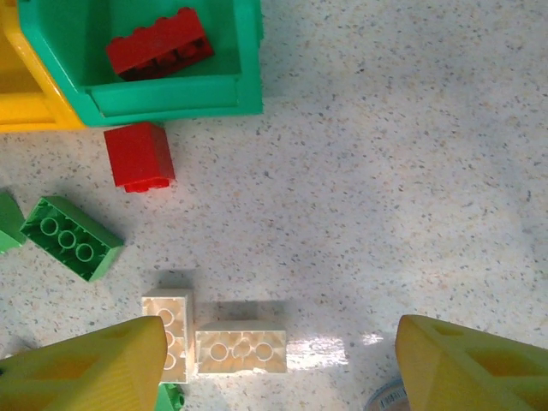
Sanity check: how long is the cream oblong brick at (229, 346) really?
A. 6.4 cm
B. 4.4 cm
A. 6.4 cm
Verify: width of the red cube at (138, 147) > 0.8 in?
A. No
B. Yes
B. Yes
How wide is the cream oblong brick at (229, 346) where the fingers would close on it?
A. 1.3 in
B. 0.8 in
A. 1.3 in
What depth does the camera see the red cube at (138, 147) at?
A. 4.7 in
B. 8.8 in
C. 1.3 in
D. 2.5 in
B. 8.8 in
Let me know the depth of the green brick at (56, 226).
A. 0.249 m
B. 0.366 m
A. 0.249 m
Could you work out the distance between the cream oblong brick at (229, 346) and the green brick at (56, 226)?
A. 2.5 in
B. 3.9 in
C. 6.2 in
C. 6.2 in
